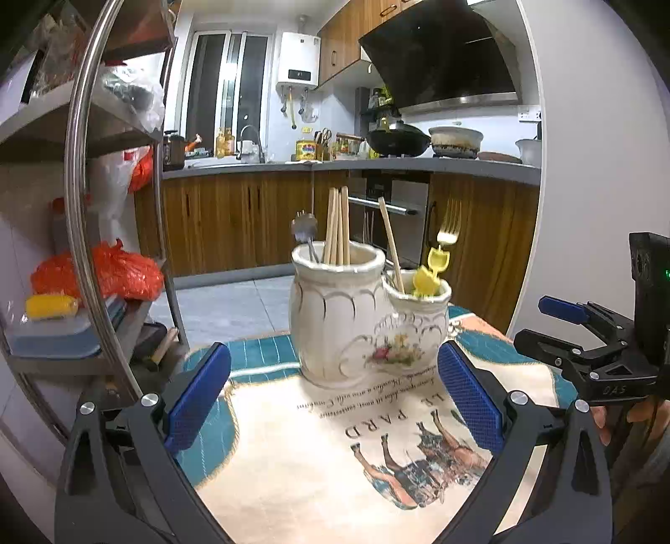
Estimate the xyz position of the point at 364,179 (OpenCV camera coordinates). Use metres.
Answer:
(0.148, -0.431, 1.103)

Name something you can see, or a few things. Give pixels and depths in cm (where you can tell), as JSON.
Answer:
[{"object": "short jar", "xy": [415, 331], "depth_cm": 23.5}, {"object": "printed cloth mat", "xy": [318, 452], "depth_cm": 17.1}, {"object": "gold fork", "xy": [449, 222]}, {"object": "small silver spoon", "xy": [304, 228], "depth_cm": 24.8}, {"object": "tall jar", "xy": [335, 322], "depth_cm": 20.7}]

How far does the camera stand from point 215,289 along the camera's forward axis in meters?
1.577

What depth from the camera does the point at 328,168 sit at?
1.393m

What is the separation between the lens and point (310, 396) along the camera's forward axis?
0.230 metres

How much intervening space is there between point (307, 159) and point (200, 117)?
41.53 inches

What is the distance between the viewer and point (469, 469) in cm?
14.2

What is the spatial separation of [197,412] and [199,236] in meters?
1.636

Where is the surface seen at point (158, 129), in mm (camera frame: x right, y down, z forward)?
(-549, -460, 573)

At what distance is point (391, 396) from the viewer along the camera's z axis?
0.234m

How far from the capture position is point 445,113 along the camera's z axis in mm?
1176

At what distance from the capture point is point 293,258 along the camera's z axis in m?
0.218

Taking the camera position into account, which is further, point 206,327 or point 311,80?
point 311,80

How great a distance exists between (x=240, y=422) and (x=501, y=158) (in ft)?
2.896

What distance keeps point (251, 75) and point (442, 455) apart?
2.626 meters

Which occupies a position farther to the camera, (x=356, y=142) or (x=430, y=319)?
(x=356, y=142)

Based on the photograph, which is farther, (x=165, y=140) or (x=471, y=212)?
(x=165, y=140)

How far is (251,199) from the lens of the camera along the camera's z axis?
5.037 ft
